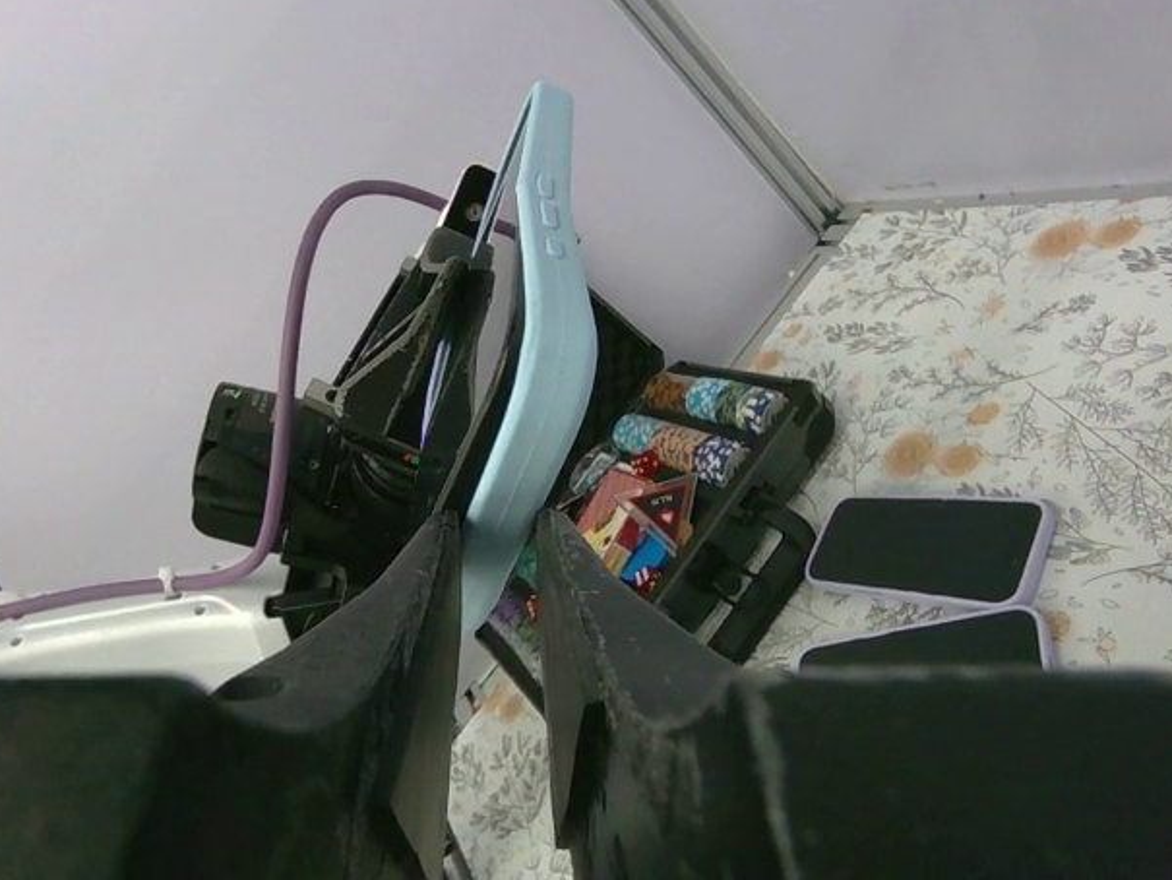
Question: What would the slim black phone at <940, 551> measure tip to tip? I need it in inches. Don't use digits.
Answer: six inches

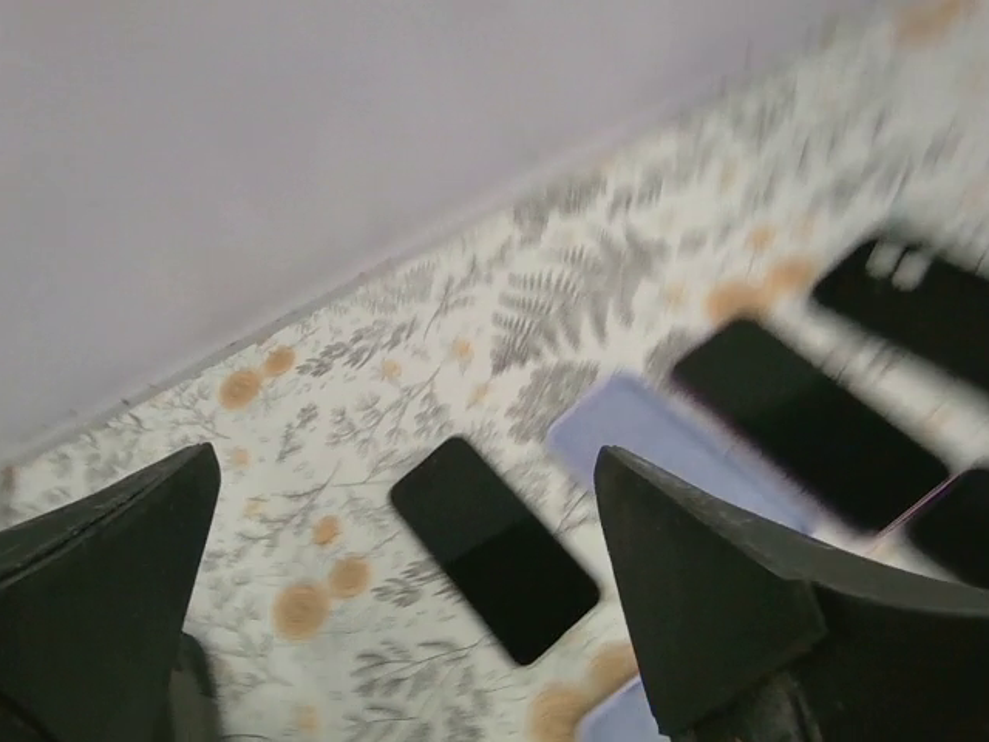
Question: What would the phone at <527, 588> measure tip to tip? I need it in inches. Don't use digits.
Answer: six inches

